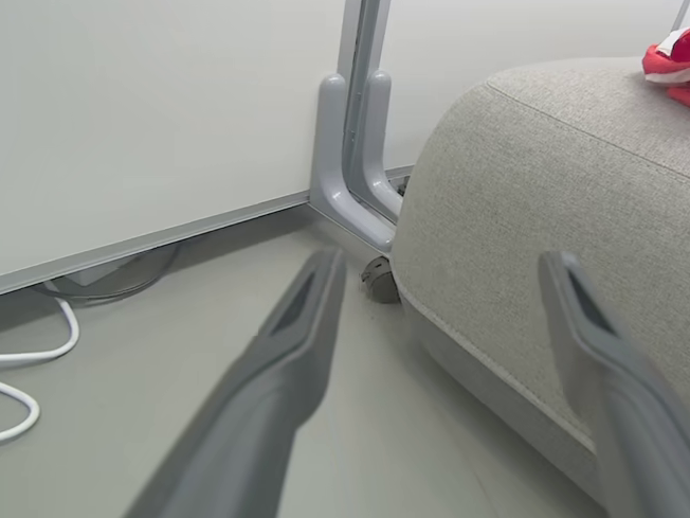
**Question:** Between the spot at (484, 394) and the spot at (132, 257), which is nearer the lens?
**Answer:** The spot at (484, 394)

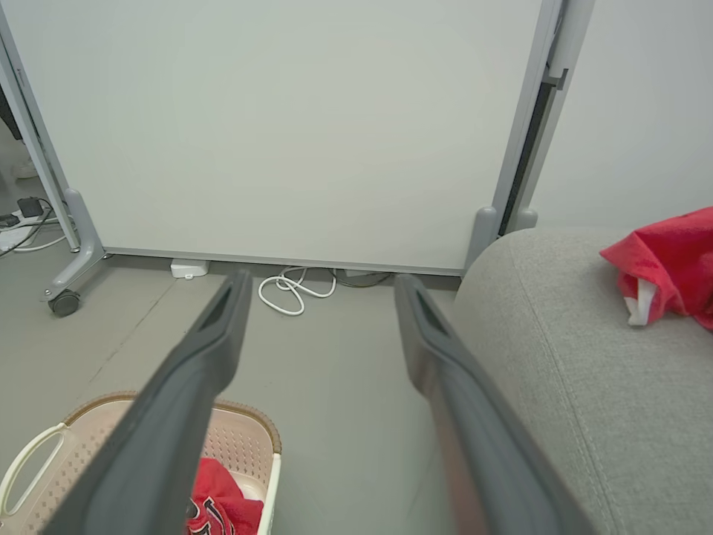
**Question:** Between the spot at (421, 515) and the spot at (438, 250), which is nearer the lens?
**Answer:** The spot at (421, 515)

